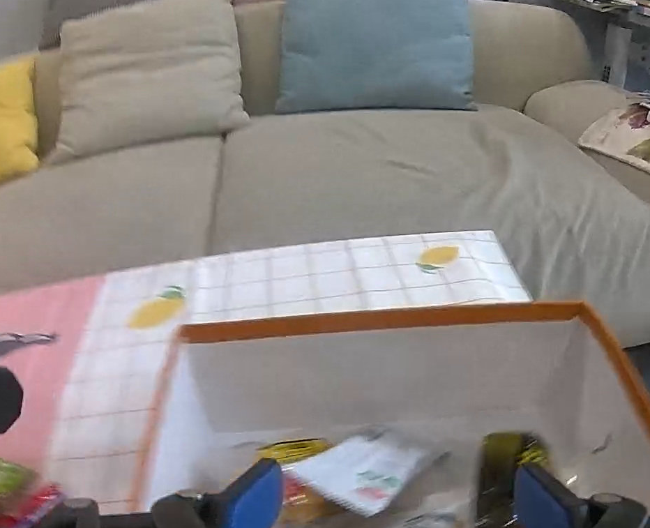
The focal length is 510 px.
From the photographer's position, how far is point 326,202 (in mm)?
754

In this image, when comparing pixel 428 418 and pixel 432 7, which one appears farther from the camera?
pixel 432 7

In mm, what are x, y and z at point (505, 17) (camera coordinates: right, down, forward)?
(449, -680, 1236)

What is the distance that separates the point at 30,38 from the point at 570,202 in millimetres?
1473

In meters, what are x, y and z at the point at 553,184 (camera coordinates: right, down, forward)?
(0.364, -0.139, 0.791)

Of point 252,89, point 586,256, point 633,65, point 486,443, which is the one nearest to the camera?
point 486,443

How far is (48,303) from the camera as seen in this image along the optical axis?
1.974ft

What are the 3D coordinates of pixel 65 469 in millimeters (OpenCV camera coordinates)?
(-230, 163, 386)

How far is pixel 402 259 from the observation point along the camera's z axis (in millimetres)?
619

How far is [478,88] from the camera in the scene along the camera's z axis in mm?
1253

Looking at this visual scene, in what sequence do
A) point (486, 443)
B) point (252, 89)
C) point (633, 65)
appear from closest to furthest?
point (486, 443) → point (252, 89) → point (633, 65)

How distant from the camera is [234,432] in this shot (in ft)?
1.332

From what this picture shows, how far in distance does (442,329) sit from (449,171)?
509mm

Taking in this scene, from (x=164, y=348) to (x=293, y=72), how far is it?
807 mm

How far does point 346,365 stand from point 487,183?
0.513m

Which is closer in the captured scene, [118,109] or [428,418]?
[428,418]

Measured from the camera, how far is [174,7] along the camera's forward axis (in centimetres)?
109.4

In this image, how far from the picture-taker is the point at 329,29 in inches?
43.69

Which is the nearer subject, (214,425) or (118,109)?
(214,425)

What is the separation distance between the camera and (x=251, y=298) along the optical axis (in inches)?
22.61

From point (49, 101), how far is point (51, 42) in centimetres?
20.8

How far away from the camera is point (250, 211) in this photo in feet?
2.493

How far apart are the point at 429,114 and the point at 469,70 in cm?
17.6
